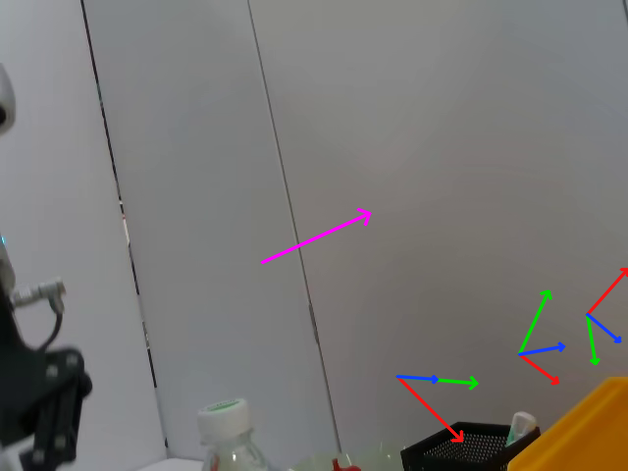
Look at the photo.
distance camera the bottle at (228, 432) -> 35.9 cm
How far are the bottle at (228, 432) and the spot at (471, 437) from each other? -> 20.8 cm
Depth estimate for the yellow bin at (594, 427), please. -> 40.1 cm
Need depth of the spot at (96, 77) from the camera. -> 102.5 cm
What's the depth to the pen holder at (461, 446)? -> 46.8 cm
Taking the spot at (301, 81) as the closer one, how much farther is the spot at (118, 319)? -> 28.4 cm
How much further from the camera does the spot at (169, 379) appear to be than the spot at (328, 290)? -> 27.0 cm
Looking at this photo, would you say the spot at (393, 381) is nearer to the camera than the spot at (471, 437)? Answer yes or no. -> no
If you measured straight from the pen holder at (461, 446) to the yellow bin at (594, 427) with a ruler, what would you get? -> 10.5 cm
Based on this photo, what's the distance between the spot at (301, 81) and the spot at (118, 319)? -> 52.6 cm
